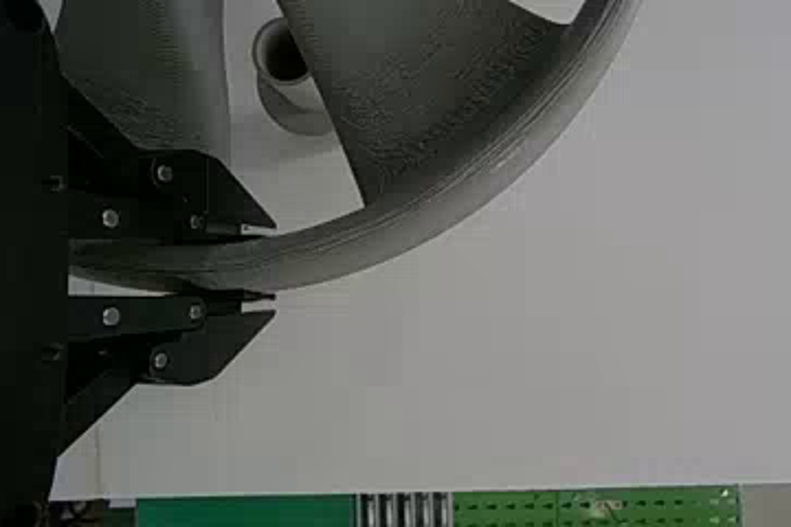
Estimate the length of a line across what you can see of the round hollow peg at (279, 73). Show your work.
True size ~ 6.2 cm
Endpoints: (260, 30), (306, 134)
Size in pixels = sqrt((306 - 260)**2 + (134 - 30)**2) = 114 px
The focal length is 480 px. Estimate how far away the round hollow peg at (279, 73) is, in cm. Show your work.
Depth = focal length * true size / size in pixels = 480 * 6.2 / 114 = 26.1 cm
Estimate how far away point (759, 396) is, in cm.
36.7
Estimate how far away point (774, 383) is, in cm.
36.7
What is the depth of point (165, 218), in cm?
11.0
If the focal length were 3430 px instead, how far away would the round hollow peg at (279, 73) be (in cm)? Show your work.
Depth = focal length * true size / size in pixels = 3430 * 6.2 / 114 = 186.5 cm
